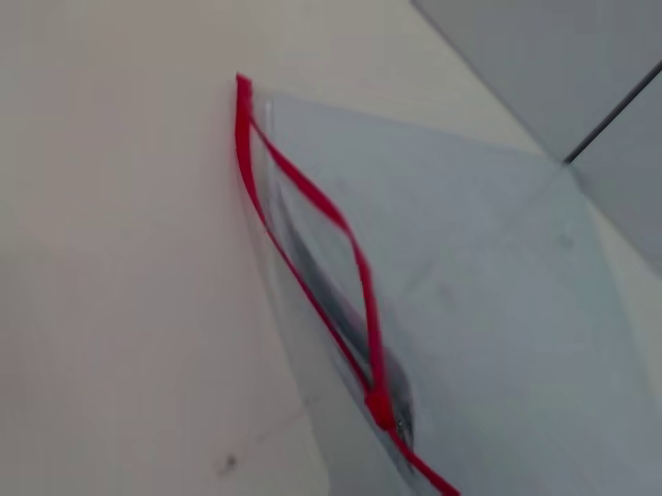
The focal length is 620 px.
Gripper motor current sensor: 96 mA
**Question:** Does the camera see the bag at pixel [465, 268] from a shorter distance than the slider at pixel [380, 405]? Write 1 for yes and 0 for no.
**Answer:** 0

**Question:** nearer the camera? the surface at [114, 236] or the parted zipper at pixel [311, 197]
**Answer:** The surface at [114, 236]

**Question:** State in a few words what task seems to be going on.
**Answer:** Opening or closing a zip bag

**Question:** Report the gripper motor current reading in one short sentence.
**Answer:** The gripper motor current reads 96 mA.

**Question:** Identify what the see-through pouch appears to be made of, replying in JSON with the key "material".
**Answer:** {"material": "clear plastic"}

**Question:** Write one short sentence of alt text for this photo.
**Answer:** A clear pouch with a partly open red zipper lies on a pale surface.

